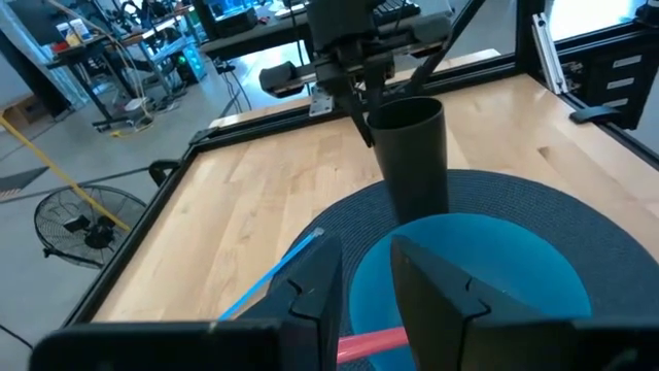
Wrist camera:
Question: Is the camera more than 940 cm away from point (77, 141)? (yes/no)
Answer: no

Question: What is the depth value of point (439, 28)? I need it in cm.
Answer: about 28.7 cm

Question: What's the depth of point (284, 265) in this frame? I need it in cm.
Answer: about 41.6 cm

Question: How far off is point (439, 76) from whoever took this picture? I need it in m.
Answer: about 0.697 m

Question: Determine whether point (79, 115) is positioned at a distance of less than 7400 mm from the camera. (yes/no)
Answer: yes

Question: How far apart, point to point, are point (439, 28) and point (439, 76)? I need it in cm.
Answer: about 44.2 cm

